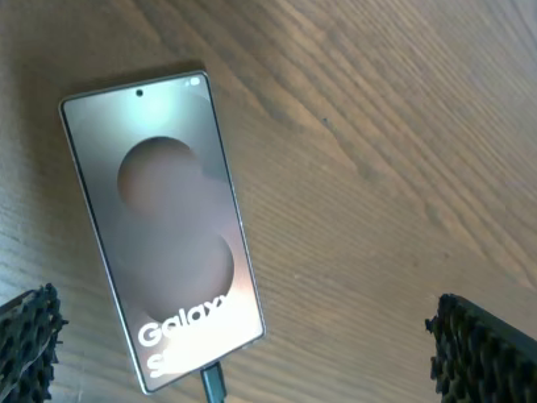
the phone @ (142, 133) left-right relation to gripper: Left.
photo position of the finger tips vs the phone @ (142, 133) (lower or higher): Lower.
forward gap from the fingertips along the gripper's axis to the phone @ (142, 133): 13.1 centimetres.
